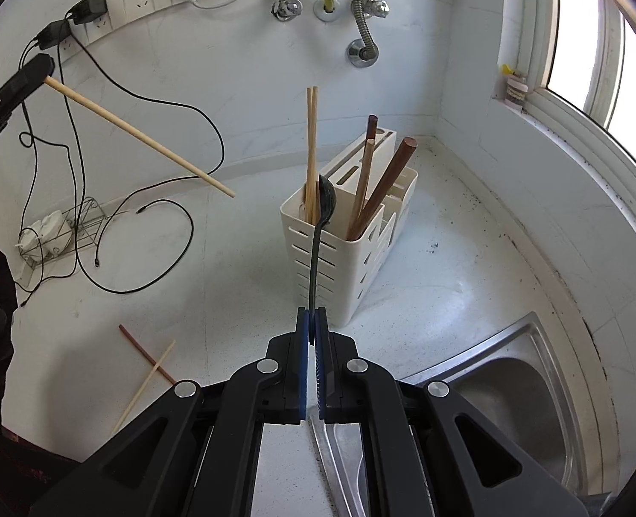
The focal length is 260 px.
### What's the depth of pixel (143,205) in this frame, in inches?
Maybe 20.0 in.

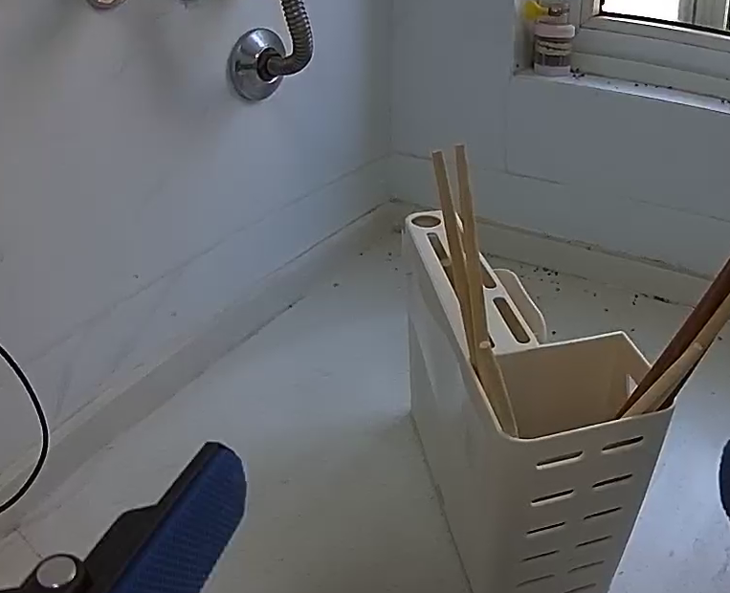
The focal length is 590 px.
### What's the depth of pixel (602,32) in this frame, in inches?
Maybe 22.1 in.

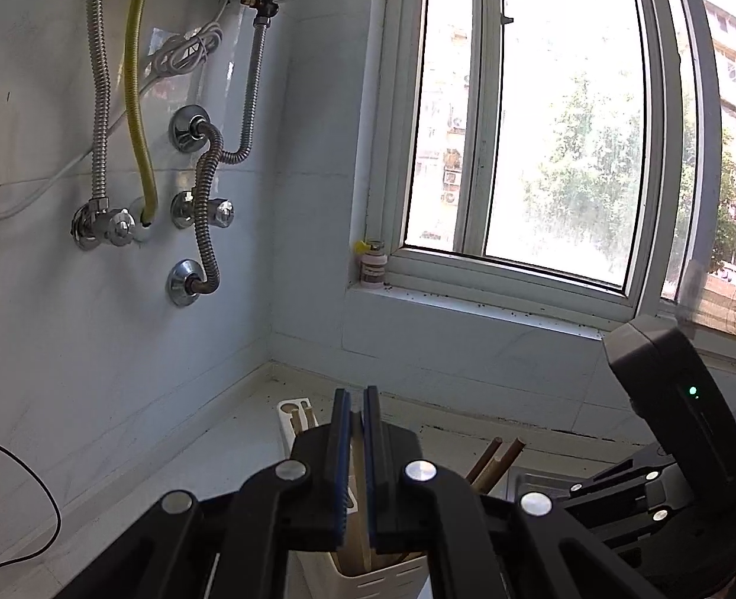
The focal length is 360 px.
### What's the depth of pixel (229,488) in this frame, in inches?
Maybe 16.4 in.

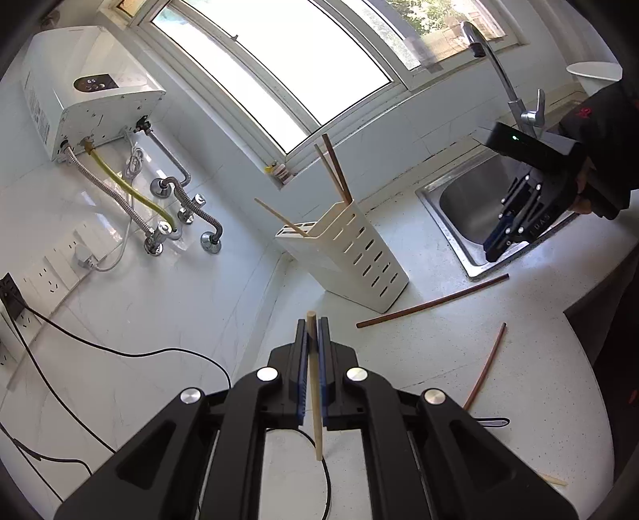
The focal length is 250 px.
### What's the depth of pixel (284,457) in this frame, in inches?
Maybe 11.0 in.

